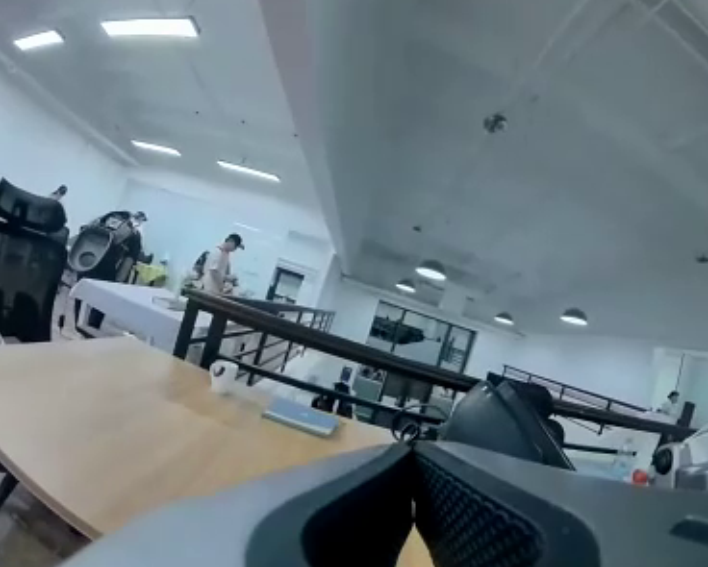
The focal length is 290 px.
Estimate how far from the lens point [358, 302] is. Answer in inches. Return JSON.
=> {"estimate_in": 256.3}
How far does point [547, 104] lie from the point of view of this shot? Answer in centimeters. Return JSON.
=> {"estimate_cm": 220.0}
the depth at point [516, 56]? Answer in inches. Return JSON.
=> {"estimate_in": 75.3}
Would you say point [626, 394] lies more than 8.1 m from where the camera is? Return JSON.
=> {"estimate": false}
